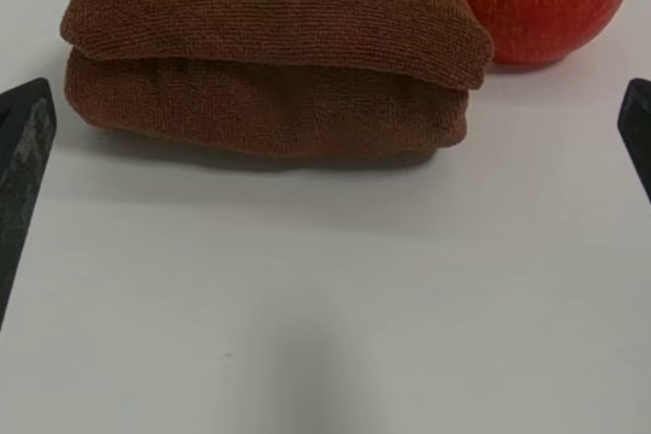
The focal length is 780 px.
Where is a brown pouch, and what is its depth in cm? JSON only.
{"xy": [270, 46], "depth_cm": 21.7}
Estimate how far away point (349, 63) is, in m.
0.22
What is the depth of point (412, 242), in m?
0.23
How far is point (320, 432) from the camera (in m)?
0.19
